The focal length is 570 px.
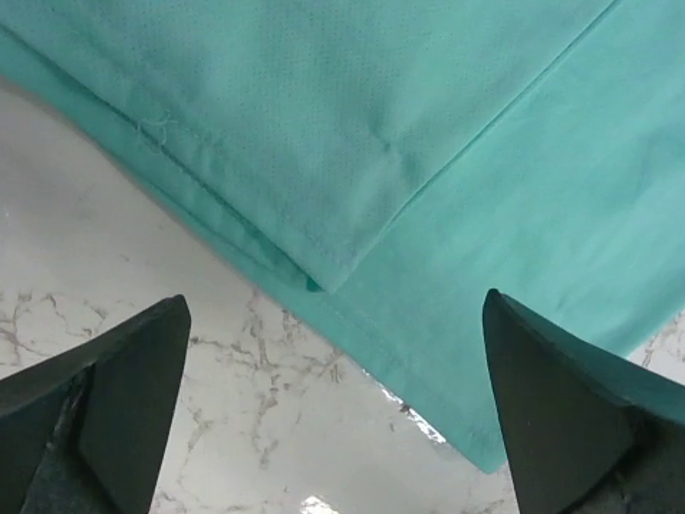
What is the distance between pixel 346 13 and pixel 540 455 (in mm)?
130

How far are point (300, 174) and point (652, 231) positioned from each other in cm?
16.7

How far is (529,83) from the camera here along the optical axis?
0.644ft

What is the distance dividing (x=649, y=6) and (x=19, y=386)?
0.222 metres

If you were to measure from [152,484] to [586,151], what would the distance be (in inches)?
7.48

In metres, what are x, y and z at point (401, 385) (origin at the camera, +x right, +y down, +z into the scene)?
(0.026, 0.056, 0.249)

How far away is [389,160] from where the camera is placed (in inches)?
7.65

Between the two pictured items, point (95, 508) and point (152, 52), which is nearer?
point (95, 508)

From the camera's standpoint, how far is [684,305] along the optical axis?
0.282 metres

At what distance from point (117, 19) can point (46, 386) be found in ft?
0.347

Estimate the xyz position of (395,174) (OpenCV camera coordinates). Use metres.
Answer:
(0.019, -0.029, 0.198)

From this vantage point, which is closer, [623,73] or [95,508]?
[95,508]

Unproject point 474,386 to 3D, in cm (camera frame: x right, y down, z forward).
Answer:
(6.1, 6.0, 26.5)

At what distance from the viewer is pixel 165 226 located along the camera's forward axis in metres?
0.181

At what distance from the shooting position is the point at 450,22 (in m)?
0.177

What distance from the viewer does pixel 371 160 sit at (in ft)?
0.630

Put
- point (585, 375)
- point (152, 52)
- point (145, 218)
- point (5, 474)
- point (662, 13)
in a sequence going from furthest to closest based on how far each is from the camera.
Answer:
point (662, 13) → point (145, 218) → point (152, 52) → point (585, 375) → point (5, 474)

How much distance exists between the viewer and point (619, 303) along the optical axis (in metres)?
0.269

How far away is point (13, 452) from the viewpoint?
0.233 feet

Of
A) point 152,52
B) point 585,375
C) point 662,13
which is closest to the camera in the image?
point 585,375

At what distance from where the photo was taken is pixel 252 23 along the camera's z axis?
15.9 centimetres

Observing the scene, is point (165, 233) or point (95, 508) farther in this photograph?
point (165, 233)

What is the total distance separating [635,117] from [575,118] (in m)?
0.029
